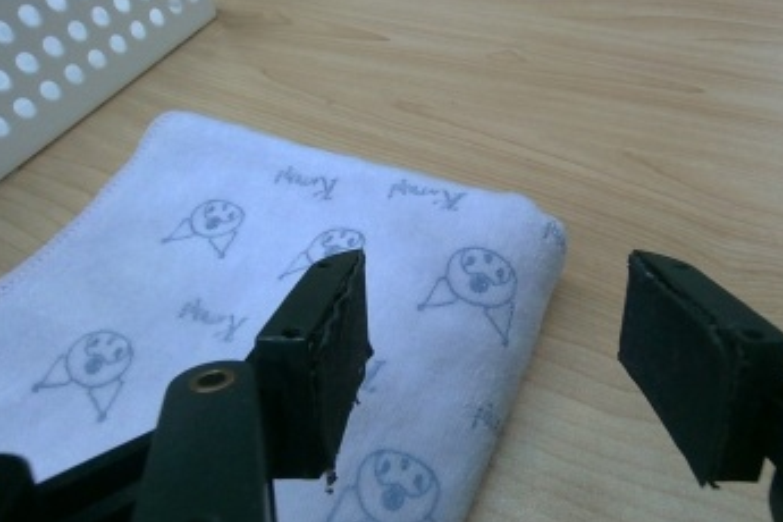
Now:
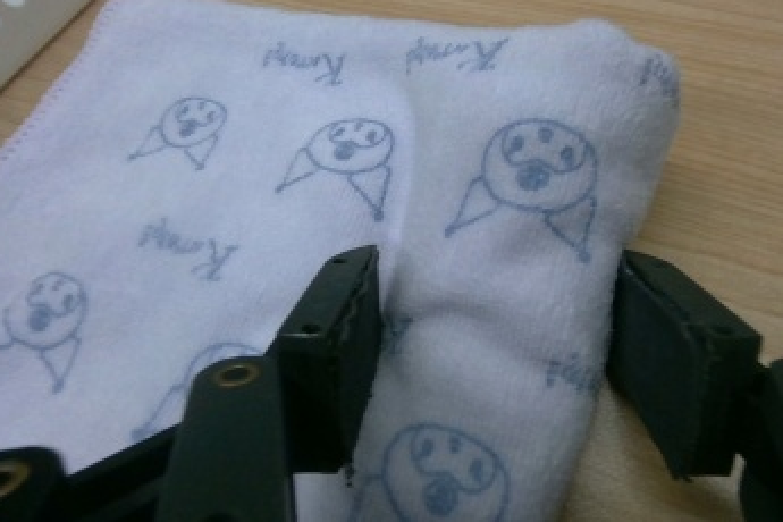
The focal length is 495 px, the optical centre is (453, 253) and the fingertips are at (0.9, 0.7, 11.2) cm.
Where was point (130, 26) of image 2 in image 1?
[172, 139]
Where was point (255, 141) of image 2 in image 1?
[266, 239]
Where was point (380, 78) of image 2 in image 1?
[363, 198]
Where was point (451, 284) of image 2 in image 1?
[420, 346]
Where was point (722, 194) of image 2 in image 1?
[592, 303]
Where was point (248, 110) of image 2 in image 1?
[261, 214]
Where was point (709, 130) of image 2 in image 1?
[587, 258]
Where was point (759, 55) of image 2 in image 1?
[625, 209]
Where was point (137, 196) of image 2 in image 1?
[171, 273]
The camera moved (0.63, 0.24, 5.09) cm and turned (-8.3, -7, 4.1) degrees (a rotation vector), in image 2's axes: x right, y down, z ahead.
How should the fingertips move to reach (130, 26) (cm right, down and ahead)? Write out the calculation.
In image 1: (172, 139)
Lens distortion: small
Corrected for the turn = (172, 139) rotated by (8.3, 7, -4.1) degrees = (228, 88)
Shift in x = 228 - 130 = 98 px
Pixels from centre = 228 - 453 = -225 px
Depth = (focal length * move right - pixels from centre * move ahead) / shift = (495 * 0.63 - (-225) * 5.09) / 98 = (311.85 - (-1145.25)) / 98 = 1457.1 / 98 = 14.9 cm
Right of the camera = (x - centre x) * depth / focal length = (130 - 453) * 14.9 / 495 = -9.7 cm
Down from the camera = (y - centre y) * depth / focal length = (26 - 253) * 14.9 / 495 = -6.8 cm
Offset = (right, down, depth) - fingertips = (-9.7, -6.8, 14.9) - (0.9, 0.7, 11.2) = (-10.6, -7.5, 3.7) cm
Between the fingers? no
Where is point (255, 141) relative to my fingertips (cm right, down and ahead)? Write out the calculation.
In image 1: (266, 239)
Lens distortion: small
Corrected for the turn = (266, 239) rotated by (8.3, 7, -4.1) degrees = (328, 179)
Shift in x = 328 - 255 = 73 px
Pixels from centre = 328 - 453 = -125 px
Depth = (focal length * move right - pixels from centre * move ahead) / shift = (495 * 0.63 - (-125) * 5.09) / 73 = (311.85 - (-636.25)) / 73 = 948.1 / 73 = 13.0 cm
Right of the camera = (x - centre x) * depth / focal length = (255 - 453) * 13.0 / 495 = -5.2 cm
Down from the camera = (y - centre y) * depth / focal length = (141 - 253) * 13.0 / 495 = -2.9 cm
Offset = (right, down, depth) - fingertips = (-5.2, -2.9, 13.0) - (0.9, 0.7, 11.2) = (-6.1, -3.6, 1.8) cm
Between the fingers? no
